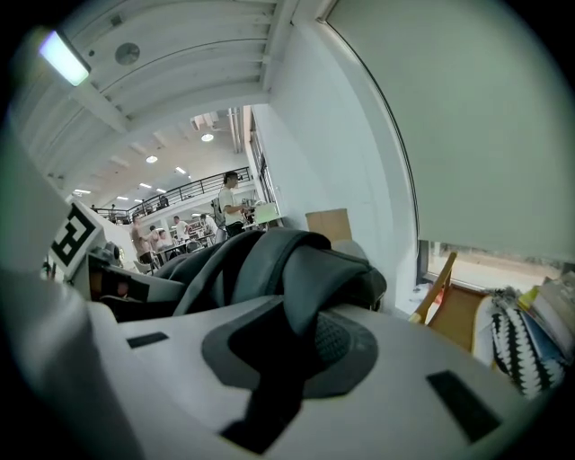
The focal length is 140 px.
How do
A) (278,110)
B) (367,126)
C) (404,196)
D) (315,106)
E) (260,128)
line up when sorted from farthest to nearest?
1. (260,128)
2. (278,110)
3. (315,106)
4. (404,196)
5. (367,126)

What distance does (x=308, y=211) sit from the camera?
4.847 ft

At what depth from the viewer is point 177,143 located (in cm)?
408.7

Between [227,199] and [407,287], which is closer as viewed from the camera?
[407,287]

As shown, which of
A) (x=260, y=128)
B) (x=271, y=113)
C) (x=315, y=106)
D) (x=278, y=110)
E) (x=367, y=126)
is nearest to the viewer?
(x=367, y=126)

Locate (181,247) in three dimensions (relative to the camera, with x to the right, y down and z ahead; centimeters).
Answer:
(-275.7, 47.2, 281.8)

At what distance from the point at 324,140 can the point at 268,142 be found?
165.6 cm

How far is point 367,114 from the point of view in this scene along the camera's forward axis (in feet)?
1.58

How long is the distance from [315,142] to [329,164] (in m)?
0.23

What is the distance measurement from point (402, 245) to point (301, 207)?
1183 millimetres

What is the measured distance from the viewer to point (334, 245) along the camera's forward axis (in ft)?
3.24

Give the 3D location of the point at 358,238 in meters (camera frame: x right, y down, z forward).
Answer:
(0.443, 0.066, 0.852)

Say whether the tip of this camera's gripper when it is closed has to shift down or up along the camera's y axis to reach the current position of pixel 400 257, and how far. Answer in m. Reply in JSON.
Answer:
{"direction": "down", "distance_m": 0.098}

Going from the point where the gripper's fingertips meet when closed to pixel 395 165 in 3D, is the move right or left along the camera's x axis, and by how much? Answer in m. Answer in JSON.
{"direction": "right", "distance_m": 0.526}

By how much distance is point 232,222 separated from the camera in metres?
1.78

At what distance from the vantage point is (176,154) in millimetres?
4214

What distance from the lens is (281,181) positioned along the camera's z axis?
2042 millimetres

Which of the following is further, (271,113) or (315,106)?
(271,113)

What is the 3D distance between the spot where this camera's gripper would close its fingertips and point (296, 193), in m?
1.60

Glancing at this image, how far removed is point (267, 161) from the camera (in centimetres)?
256.8

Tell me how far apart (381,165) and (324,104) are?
57.2 centimetres

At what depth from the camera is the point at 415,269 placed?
657 mm

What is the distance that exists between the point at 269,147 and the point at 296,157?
45.06 inches

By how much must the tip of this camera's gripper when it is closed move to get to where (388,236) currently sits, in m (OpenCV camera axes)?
(0.500, -0.012, 0.499)

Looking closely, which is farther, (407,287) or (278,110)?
(278,110)

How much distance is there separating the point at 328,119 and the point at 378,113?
1.051 ft

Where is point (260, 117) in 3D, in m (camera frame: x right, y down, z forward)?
(-0.586, -2.071, 2.070)
